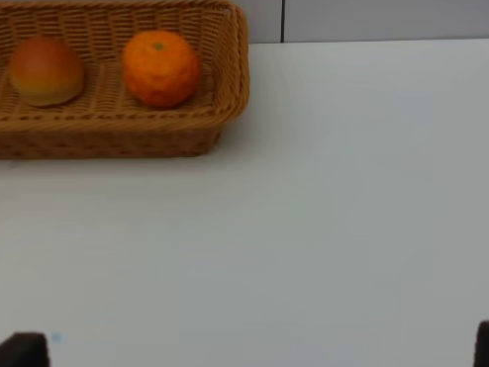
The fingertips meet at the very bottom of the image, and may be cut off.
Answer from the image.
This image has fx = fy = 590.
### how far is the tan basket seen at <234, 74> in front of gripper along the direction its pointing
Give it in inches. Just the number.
16.9

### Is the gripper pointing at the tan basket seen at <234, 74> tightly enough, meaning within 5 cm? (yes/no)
Yes

